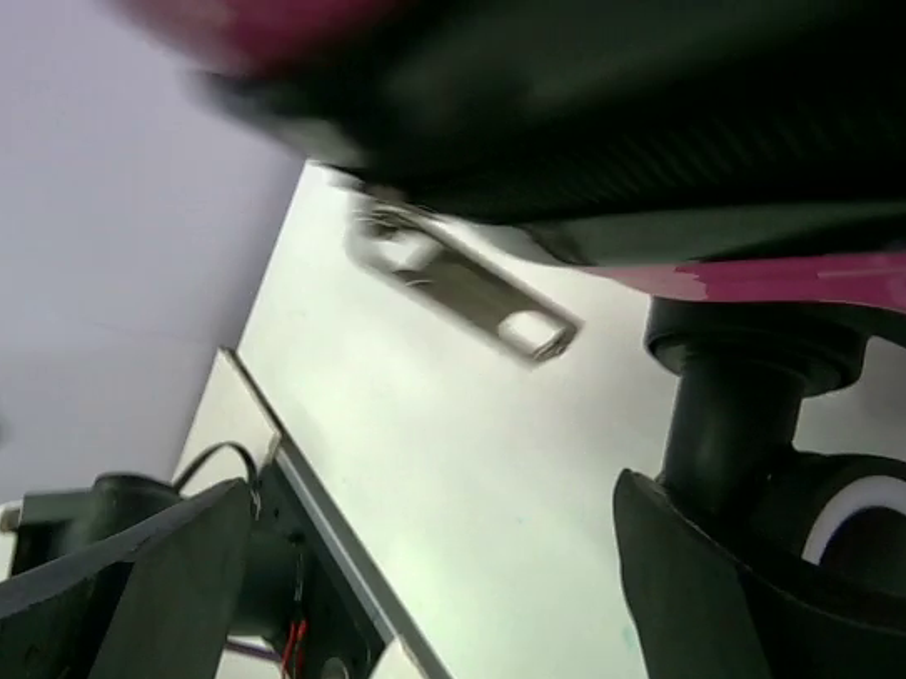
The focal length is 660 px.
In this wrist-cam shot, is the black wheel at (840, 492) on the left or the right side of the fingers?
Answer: right
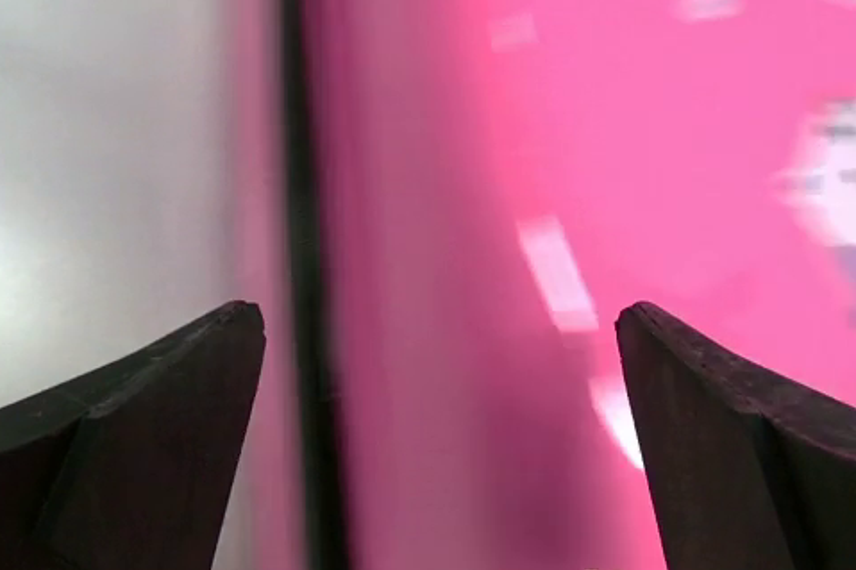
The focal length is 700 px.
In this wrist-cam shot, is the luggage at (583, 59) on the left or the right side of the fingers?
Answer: right
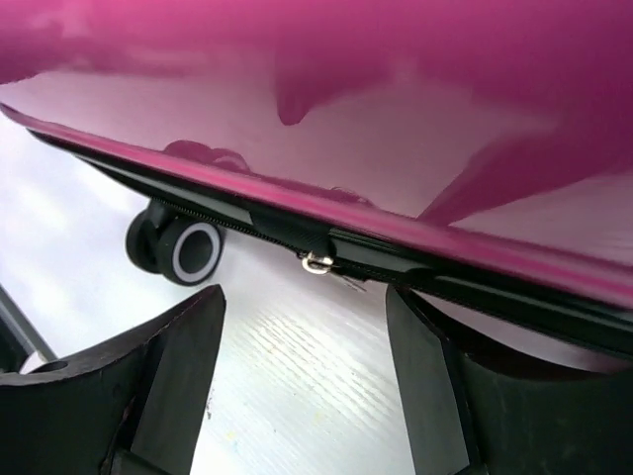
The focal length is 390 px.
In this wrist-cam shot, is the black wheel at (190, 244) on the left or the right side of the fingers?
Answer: left
